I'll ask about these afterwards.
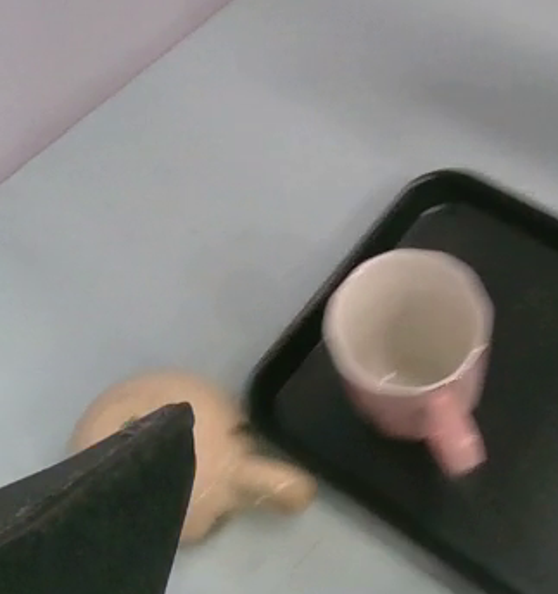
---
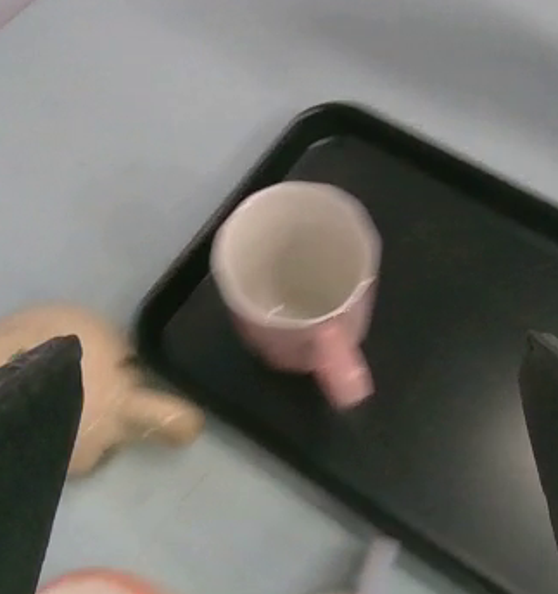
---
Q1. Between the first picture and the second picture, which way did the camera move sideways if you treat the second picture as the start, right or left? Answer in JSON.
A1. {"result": "left"}

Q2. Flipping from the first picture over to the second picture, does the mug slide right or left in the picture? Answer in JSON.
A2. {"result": "left"}

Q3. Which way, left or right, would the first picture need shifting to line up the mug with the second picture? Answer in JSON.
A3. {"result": "left"}

